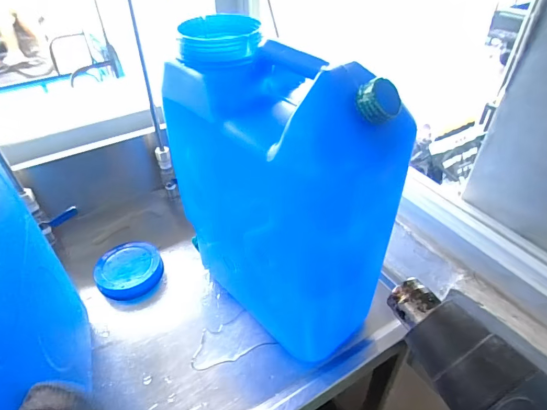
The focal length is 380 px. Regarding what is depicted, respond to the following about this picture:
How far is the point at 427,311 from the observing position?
312mm

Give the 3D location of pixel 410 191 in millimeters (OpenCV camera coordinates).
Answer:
(221, -21, 615)

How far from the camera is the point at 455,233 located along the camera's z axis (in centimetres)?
56.2

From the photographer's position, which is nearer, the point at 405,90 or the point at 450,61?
the point at 450,61

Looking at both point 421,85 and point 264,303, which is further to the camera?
point 421,85

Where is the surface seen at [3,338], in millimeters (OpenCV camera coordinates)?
(-231, 114, 319)

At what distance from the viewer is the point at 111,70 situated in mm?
2047

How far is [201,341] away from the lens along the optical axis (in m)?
0.604

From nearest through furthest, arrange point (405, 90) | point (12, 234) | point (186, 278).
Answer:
1. point (12, 234)
2. point (186, 278)
3. point (405, 90)

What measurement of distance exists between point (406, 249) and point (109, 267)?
0.526 metres

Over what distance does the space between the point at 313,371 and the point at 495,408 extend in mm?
340

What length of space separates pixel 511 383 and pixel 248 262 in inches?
12.66

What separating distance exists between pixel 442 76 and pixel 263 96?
1.667 meters

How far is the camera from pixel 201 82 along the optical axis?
0.447m

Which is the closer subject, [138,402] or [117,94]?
[138,402]

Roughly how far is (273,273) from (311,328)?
116 millimetres

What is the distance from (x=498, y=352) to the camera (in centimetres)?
27.1

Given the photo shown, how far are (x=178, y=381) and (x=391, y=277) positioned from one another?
1.305 feet

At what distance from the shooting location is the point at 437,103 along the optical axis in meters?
1.878

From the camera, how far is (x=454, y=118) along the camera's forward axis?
6.029 feet

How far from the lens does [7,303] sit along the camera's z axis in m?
0.337

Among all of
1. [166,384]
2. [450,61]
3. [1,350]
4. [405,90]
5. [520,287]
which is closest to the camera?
[1,350]

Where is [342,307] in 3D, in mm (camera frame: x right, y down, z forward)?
(93, 138, 510)
